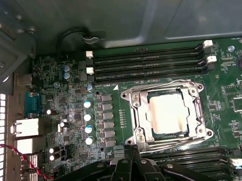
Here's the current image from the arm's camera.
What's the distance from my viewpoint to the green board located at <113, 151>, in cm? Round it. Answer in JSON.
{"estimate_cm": 17}
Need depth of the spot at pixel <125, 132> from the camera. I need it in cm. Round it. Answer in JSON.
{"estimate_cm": 18}
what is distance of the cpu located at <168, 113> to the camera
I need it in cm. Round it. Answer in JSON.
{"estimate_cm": 17}
